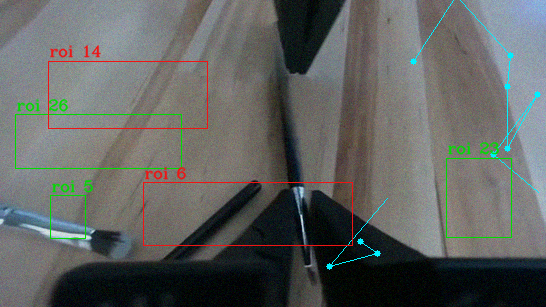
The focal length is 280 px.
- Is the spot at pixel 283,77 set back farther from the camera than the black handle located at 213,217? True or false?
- true
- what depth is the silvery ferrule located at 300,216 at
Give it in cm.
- 9 cm
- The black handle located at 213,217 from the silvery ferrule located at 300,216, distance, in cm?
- 3 cm
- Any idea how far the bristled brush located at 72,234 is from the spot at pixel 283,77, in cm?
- 9 cm
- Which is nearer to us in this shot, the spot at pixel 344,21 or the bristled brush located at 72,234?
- the bristled brush located at 72,234
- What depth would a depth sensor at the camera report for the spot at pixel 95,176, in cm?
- 9 cm
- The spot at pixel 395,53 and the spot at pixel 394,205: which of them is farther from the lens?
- the spot at pixel 395,53
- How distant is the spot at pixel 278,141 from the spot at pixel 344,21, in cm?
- 7 cm
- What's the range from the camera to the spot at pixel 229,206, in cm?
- 9 cm
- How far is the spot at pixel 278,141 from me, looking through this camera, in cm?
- 10 cm
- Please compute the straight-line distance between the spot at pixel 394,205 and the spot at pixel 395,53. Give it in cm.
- 7 cm
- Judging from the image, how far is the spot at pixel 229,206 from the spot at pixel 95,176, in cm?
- 5 cm
